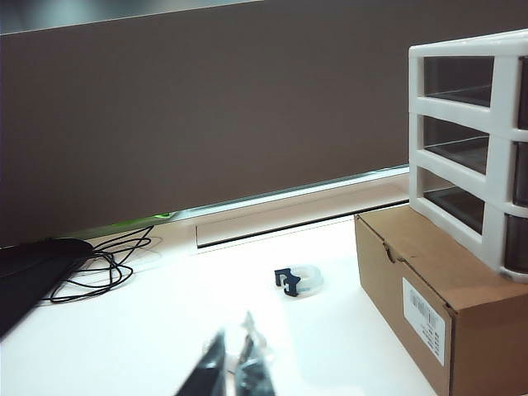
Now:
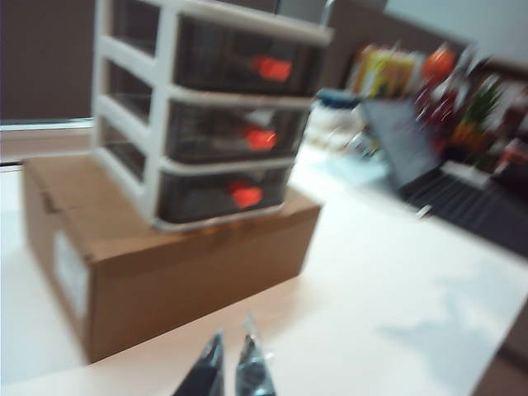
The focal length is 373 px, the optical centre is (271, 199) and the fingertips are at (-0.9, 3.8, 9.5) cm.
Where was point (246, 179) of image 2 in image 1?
out of view
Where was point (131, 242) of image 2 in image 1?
[485, 292]
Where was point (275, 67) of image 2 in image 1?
out of view
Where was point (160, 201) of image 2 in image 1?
[506, 248]
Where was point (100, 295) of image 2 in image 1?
[459, 345]
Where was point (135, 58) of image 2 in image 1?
[462, 111]
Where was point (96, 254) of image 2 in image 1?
[453, 302]
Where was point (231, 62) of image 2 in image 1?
out of view
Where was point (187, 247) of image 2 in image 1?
out of view
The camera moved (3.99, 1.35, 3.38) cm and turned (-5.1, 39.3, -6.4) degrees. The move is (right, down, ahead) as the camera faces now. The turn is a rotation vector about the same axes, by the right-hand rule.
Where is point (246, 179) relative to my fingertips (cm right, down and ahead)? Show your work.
Match in image 1: out of view, so can't triangulate
Estimated depth ≈ 32.4 cm
Right of the camera = (x − centre x) × depth ÷ focal length = (246 − 271) × 32.4 ÷ 373 = -2.2 cm
Down from the camera = (y − centre y) × depth ÷ focal length = (179 − 199) × 32.4 ÷ 373 = -1.7 cm
From the fingertips = (right, down, depth) − fingertips = (-2.2, -1.7, 32.4) − (-0.9, 3.8, 9.5) = (-1.3, -5.5, 22.9) cm
Between the fingers? no
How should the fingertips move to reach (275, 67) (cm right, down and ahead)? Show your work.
Match in image 1: out of view, so can't triangulate
Estimated depth ≈ 28.3 cm
Right of the camera = (x − centre x) × depth ÷ focal length = (275 − 271) × 28.3 ÷ 373 = 0.3 cm
Down from the camera = (y − centre y) × depth ÷ focal length = (67 − 199) × 28.3 ÷ 373 = -10.0 cm
From the fingertips = (right, down, depth) − fingertips = (0.3, -10.0, 28.3) − (-0.9, 3.8, 9.5) = (1.2, -13.8, 18.8) cm
Between the fingers? no
